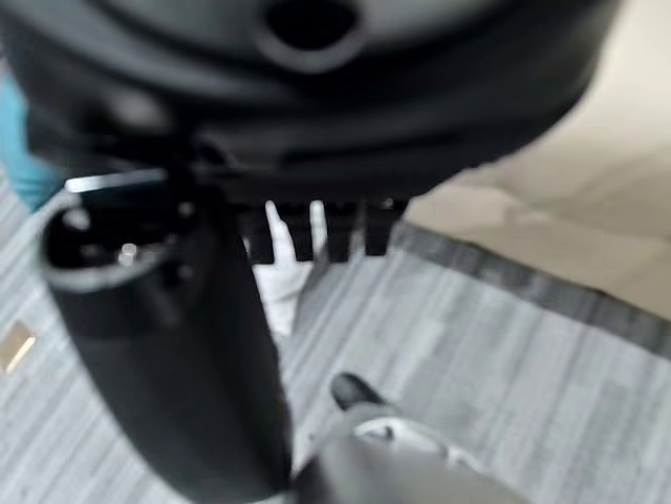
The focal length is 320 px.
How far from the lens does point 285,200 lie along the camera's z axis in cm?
6.4

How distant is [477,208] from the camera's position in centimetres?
47.7

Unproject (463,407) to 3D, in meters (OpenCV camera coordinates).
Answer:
(0.237, 0.265, 0.581)

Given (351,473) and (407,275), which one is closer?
(351,473)

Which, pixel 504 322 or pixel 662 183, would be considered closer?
pixel 662 183

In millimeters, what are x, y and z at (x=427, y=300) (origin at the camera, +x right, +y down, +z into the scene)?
(190, 77, 648)

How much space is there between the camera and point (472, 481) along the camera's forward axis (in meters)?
0.122

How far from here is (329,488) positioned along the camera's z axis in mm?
89

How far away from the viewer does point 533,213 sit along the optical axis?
40.0cm

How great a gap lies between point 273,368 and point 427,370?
598mm

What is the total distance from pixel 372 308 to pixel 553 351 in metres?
0.338

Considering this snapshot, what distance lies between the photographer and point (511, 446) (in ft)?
1.813

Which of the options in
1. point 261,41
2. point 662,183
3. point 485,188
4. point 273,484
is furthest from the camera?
point 485,188

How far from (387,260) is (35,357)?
1006mm

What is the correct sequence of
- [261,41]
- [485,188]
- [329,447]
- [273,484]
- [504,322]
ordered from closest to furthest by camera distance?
1. [261,41]
2. [273,484]
3. [329,447]
4. [485,188]
5. [504,322]

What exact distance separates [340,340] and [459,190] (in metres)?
0.380

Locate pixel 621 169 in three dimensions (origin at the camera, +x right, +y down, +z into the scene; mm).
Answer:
(244, -79, 267)

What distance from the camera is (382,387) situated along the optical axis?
613 mm

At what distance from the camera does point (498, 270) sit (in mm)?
636

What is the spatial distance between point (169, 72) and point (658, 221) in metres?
0.415

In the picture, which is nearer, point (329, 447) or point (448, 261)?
point (329, 447)

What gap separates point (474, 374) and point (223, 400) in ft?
2.071

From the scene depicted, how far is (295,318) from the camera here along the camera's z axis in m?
0.704
